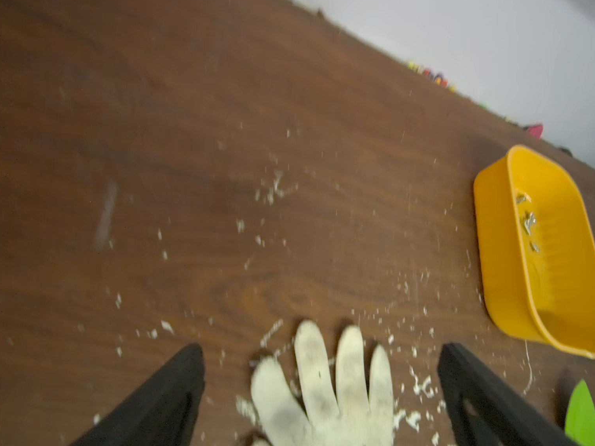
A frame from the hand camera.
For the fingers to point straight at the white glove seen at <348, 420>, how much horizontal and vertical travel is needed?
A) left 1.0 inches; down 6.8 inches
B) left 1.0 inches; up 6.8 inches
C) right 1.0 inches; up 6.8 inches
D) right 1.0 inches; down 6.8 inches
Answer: D
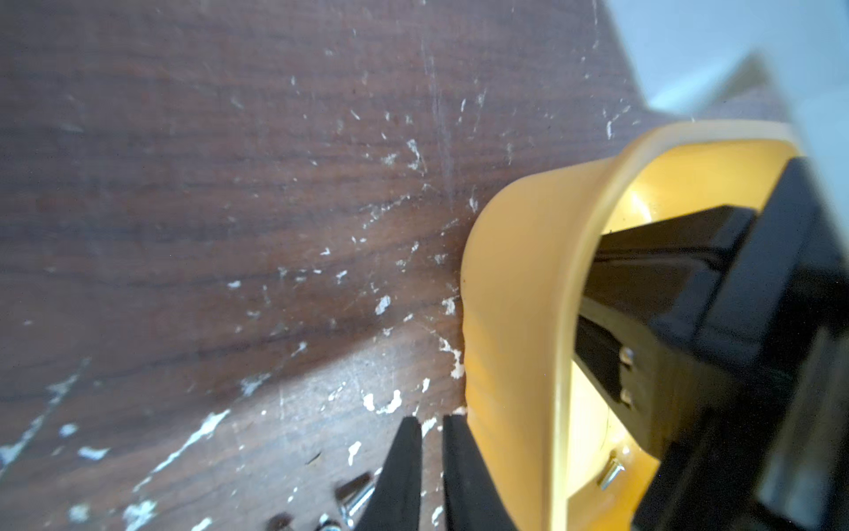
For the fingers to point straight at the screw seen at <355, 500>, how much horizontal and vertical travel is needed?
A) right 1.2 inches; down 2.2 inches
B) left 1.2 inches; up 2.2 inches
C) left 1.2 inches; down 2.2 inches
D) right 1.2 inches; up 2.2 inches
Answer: C
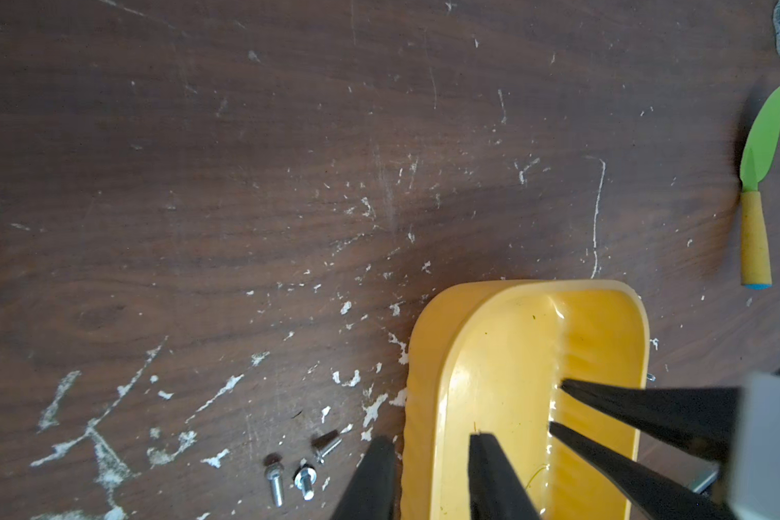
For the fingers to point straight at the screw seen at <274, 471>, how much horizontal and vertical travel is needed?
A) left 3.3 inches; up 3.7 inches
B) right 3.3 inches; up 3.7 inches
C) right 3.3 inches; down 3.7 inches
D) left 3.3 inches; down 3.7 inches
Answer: D
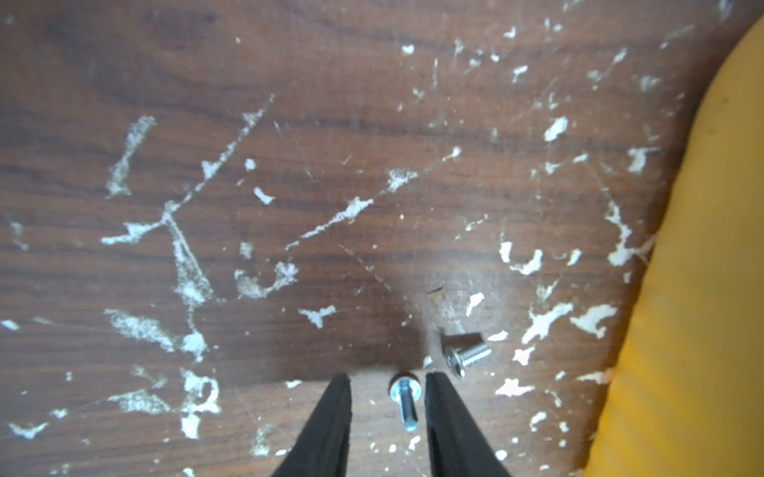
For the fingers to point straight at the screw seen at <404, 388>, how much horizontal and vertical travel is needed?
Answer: right 0.3 inches; down 0.2 inches
